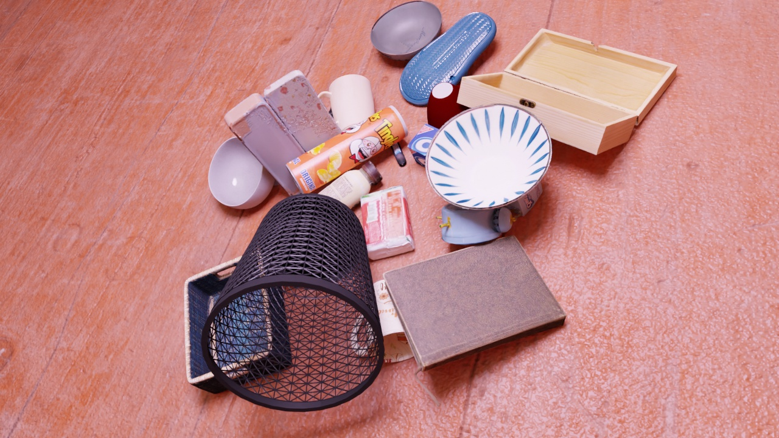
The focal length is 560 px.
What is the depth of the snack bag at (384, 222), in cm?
91.1
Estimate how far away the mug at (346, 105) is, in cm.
103.2
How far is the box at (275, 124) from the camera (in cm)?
95.4
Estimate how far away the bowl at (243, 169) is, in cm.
104.3
